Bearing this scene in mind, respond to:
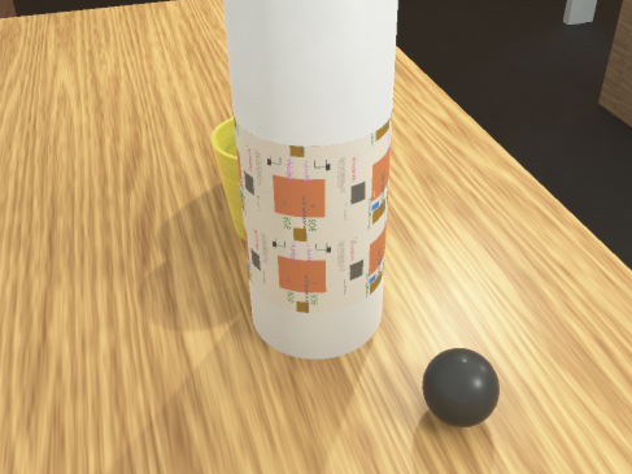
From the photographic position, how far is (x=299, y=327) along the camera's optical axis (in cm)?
41.8

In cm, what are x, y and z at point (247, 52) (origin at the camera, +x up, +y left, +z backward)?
(8.8, 3.3, -32.0)

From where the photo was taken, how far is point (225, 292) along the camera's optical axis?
483mm

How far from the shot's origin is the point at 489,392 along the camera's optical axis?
37.0 centimetres

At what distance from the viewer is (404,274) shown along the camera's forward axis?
0.494m

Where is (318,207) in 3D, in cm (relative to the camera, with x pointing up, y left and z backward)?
(1.6, -0.1, -36.1)

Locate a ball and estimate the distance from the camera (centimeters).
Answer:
[461,387], 36.7 centimeters

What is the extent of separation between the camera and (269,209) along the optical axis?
371 millimetres

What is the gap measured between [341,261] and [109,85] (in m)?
0.474

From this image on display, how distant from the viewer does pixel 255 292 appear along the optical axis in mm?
429

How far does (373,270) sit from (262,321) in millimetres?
80

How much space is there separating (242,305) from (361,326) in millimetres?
90

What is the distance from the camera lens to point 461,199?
0.567 metres

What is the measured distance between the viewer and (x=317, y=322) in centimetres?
41.4

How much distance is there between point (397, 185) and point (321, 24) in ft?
0.982

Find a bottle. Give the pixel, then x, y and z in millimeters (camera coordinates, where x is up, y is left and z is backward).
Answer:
(312, 85), at (72, 2, -317)
